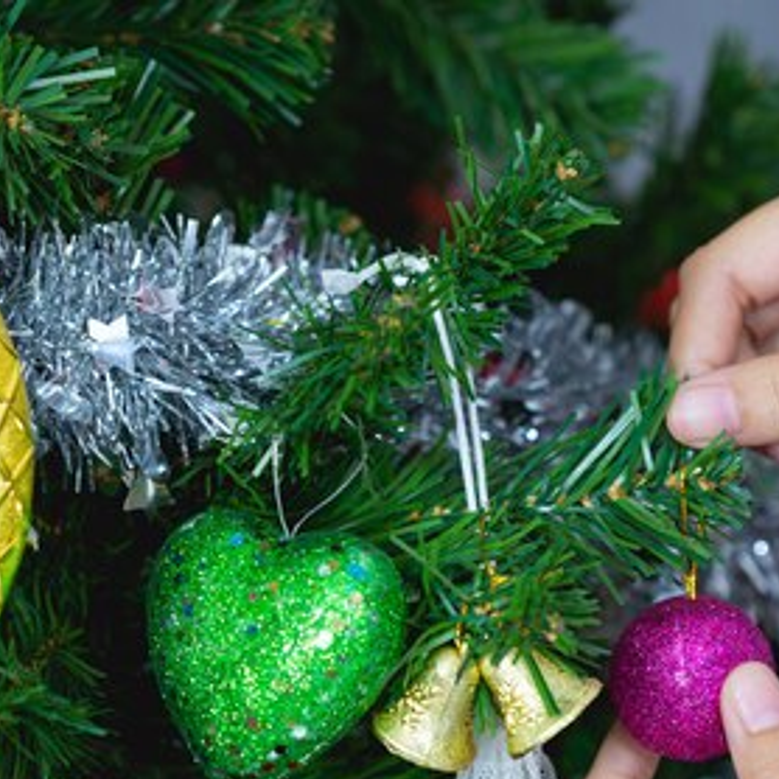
Please tell me the depth of the pink glitter ball ornament at <682, 673> as seen from the camera. In millimeters, please. Digits only.
Answer:
609
The green glitter heart ornament at <270, 643> nearer to the lens than point <497, 93>?
Answer:
yes
What's the distance to the gold bell ornament at <452, 707> from the camera position? In millimeters, please. Digits only.
Answer:
594
